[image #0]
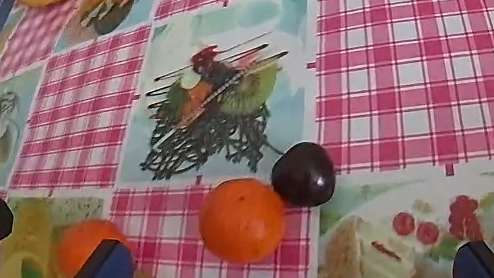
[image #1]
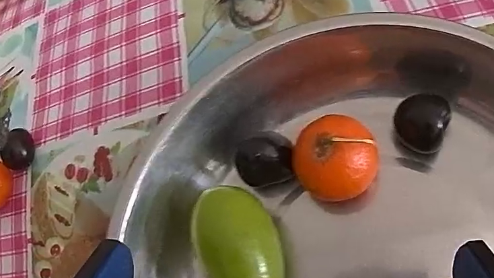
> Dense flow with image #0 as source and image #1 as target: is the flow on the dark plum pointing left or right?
right
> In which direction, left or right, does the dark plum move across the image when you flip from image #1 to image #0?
left
